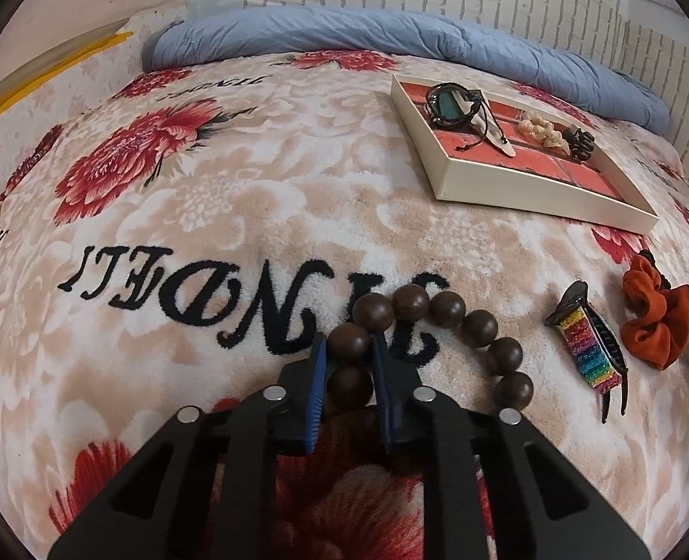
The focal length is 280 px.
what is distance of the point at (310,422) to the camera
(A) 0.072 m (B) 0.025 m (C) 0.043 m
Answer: A
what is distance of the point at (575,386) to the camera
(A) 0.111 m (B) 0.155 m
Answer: A
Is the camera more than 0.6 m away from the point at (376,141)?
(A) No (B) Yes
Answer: A
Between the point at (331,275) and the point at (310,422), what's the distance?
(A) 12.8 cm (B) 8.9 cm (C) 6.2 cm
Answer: B
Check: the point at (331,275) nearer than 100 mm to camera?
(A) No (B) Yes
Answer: A
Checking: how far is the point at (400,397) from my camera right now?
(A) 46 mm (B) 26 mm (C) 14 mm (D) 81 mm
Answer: D
